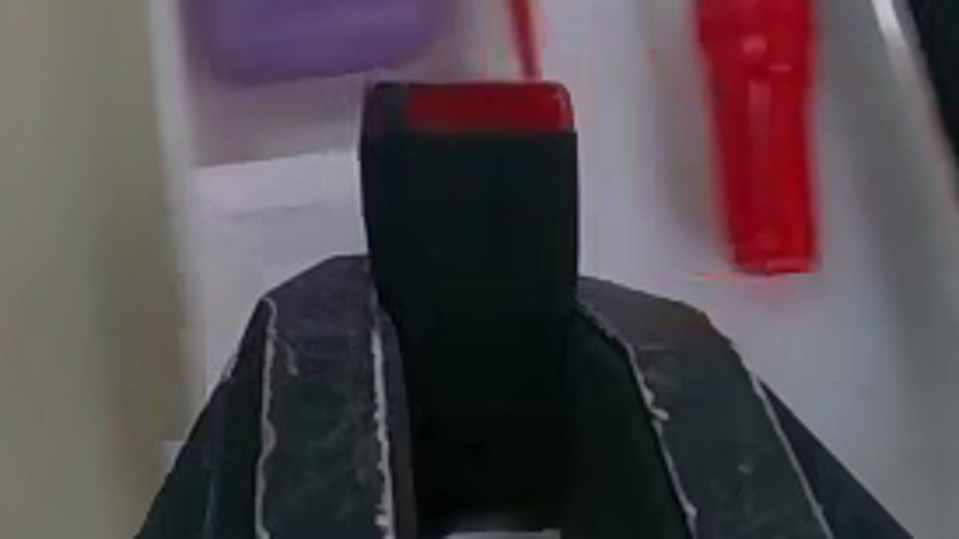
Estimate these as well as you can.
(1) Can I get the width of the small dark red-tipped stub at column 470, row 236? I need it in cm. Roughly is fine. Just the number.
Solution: 1
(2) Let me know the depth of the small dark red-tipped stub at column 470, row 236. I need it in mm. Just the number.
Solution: 87
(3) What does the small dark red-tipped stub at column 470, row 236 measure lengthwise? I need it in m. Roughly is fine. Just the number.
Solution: 0.03
